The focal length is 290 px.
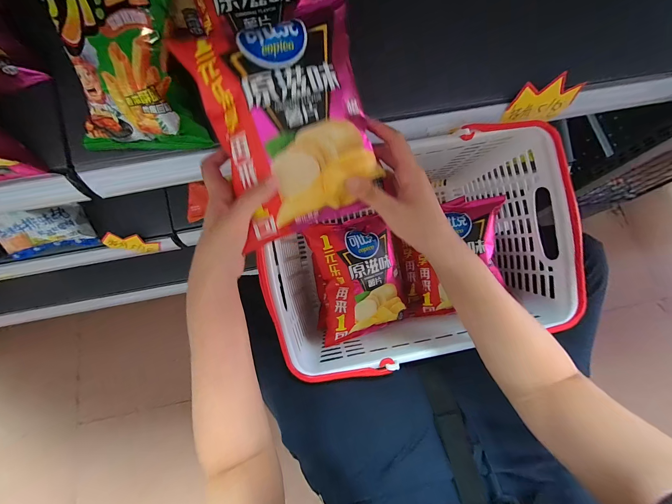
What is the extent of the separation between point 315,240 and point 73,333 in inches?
42.02

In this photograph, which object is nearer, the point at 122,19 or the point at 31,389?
the point at 122,19

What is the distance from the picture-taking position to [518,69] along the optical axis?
38.9 centimetres

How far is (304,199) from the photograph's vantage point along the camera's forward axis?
0.882ft

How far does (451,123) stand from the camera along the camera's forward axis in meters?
0.41

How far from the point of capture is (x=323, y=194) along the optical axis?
0.894 feet

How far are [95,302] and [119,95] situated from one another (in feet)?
3.61

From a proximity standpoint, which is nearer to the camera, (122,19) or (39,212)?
(122,19)

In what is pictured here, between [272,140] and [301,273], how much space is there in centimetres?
37.6

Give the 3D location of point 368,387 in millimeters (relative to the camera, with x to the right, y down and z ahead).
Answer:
(44, 185, 398)

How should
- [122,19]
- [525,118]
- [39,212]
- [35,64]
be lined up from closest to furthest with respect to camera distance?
[122,19]
[35,64]
[525,118]
[39,212]

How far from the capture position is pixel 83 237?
566 millimetres

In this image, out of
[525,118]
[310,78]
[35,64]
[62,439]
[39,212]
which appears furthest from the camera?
[62,439]

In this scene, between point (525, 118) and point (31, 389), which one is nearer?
point (525, 118)

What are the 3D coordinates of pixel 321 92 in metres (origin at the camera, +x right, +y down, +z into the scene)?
(-0.012, -0.133, 0.244)

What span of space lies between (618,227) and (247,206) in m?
1.45

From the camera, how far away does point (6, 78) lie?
0.33 m

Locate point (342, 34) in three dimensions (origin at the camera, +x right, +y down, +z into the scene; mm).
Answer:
(5, -196, 263)

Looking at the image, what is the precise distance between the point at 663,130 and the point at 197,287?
0.77 m

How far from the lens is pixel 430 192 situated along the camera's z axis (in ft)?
0.90

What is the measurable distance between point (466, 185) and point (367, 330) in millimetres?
362

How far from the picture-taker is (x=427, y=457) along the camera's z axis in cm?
35.6

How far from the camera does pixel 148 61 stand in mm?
290
